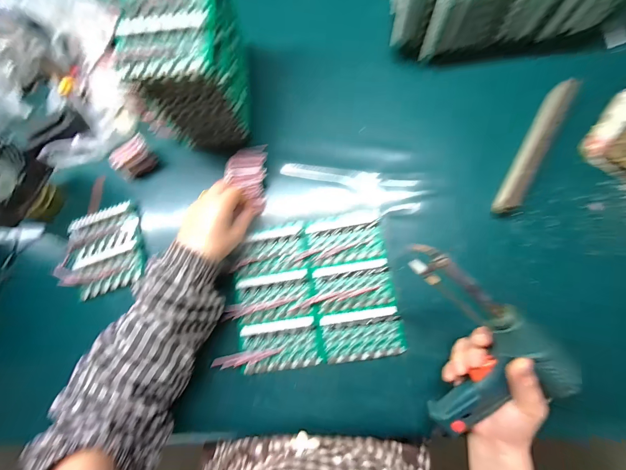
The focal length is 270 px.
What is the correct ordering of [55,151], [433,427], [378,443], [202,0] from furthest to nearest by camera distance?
1. [55,151]
2. [378,443]
3. [433,427]
4. [202,0]

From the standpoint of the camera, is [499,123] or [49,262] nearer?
[499,123]

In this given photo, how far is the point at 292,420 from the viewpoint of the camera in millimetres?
356

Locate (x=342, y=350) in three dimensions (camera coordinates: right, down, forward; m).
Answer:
(0.038, 0.149, 0.353)

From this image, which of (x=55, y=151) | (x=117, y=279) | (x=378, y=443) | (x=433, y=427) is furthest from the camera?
(x=55, y=151)

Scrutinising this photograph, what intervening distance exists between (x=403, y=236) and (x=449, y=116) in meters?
0.25

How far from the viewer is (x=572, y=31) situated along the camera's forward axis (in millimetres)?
392

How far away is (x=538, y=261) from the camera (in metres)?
0.35

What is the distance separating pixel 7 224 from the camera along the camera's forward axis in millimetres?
407

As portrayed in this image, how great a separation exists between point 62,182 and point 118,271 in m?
0.17

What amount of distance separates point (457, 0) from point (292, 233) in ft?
1.21

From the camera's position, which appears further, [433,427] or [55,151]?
[55,151]

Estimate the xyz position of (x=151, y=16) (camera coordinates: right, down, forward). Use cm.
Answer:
(-16.6, -22.5, 28.2)

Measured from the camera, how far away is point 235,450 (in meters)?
0.36

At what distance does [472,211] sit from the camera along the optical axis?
382 millimetres

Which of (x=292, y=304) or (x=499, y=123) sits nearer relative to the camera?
(x=292, y=304)

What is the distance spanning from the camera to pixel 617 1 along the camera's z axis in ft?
1.18

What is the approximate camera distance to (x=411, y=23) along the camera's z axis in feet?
1.26

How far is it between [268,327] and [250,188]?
0.20 metres

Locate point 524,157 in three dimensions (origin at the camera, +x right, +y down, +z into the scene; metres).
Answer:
(0.282, -0.103, 0.364)

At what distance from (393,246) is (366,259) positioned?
0.04 metres

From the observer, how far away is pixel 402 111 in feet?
1.62

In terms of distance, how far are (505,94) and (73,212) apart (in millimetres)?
722
